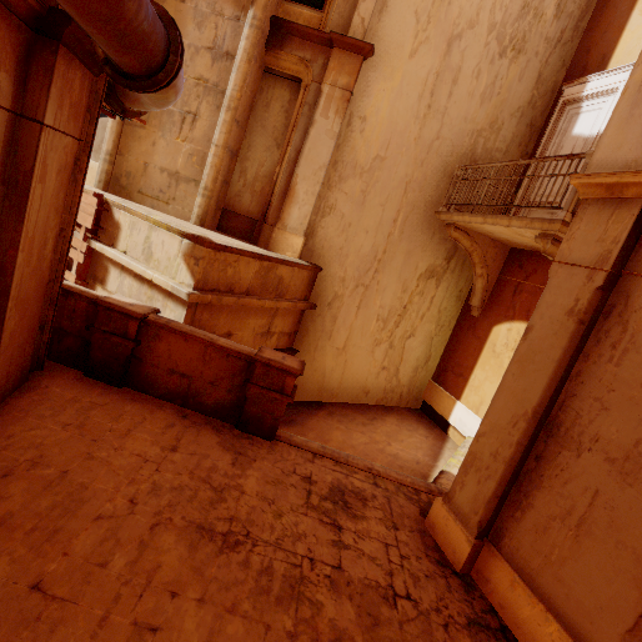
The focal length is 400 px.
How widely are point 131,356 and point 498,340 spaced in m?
7.79

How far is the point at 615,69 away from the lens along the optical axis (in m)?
8.17

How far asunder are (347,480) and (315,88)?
8.05 m

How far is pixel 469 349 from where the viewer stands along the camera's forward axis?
10.2 m

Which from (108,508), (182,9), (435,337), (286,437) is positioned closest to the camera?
(108,508)

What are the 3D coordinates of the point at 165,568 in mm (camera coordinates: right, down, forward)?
(-1316, 2096, 3348)

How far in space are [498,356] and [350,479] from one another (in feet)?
17.4

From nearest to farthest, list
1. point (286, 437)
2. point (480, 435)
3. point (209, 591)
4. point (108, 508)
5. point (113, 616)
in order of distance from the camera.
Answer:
point (113, 616)
point (209, 591)
point (108, 508)
point (480, 435)
point (286, 437)

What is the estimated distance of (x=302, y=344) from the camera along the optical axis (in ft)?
33.2

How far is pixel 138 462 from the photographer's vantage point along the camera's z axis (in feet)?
14.6

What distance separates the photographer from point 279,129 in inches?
369

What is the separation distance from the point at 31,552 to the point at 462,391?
9.02m

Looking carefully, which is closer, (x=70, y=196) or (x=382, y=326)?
(x=70, y=196)

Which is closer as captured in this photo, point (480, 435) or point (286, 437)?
point (480, 435)

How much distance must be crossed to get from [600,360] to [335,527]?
131 inches

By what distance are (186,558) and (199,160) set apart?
800 cm

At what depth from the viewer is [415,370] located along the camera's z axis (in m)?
11.0

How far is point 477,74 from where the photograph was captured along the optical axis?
9.27 meters

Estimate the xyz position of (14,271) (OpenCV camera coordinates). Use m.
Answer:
(-3.11, -0.50, 4.00)

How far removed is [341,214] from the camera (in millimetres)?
9464

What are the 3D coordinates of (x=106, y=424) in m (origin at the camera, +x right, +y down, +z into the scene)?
(-2.67, 1.28, 4.93)

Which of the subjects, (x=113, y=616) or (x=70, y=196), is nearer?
(x=113, y=616)

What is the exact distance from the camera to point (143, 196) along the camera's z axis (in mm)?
9181
